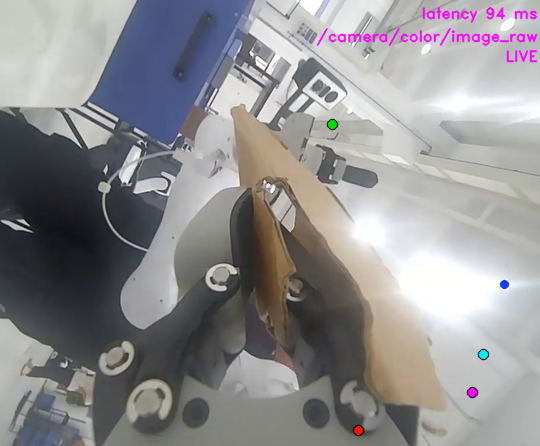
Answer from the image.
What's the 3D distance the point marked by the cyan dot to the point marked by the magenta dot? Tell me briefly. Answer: That's roughly 2.0 ft.
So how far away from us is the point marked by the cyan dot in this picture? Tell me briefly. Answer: I'd say 15.1 ft.
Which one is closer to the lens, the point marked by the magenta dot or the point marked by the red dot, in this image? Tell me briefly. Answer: I'd say the point marked by the red dot.
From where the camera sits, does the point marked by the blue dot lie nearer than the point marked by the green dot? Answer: Yes
